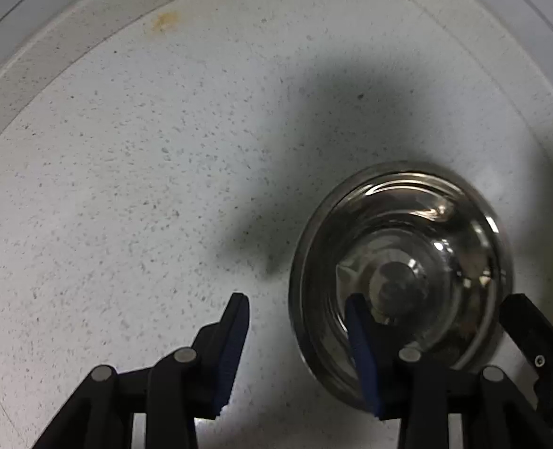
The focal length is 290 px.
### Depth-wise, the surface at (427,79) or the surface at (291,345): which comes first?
The surface at (291,345).

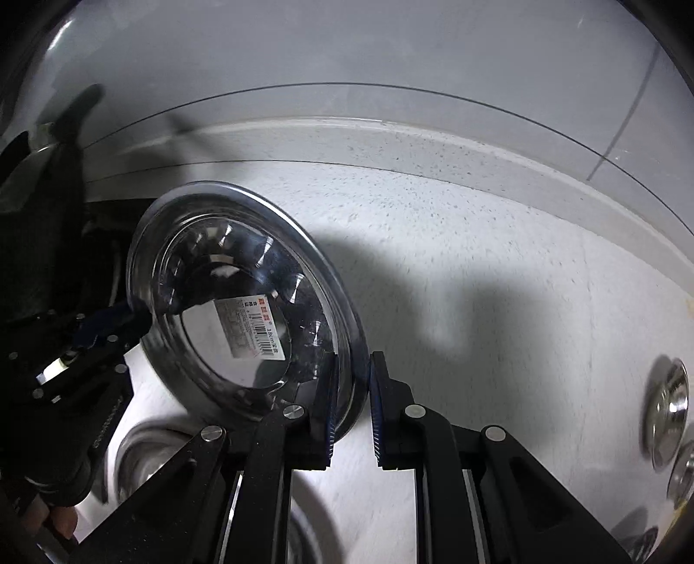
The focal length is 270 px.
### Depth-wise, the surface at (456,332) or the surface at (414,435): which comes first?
The surface at (414,435).

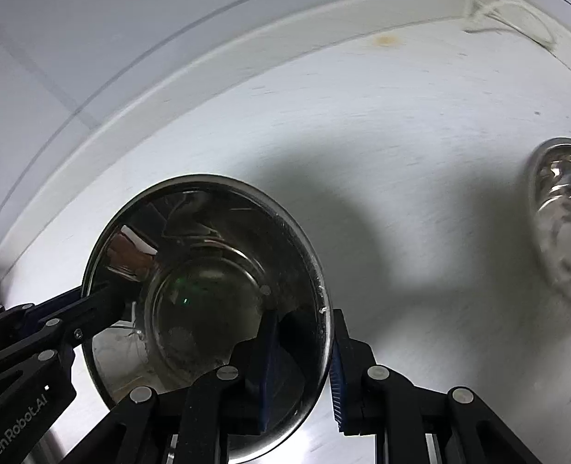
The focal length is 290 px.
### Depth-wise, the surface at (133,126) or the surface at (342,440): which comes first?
The surface at (342,440).

